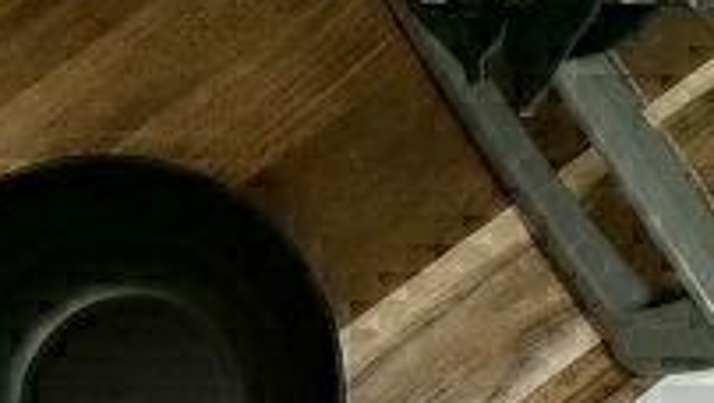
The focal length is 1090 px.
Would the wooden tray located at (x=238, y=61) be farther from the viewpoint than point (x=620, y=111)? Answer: yes
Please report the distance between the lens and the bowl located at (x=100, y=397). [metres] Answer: 0.420 metres
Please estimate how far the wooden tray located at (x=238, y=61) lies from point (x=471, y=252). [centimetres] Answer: 12.6 centimetres
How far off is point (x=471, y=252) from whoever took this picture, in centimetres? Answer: 44.0 centimetres
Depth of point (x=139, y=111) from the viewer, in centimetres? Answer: 45.3 centimetres
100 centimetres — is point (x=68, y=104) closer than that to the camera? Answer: yes
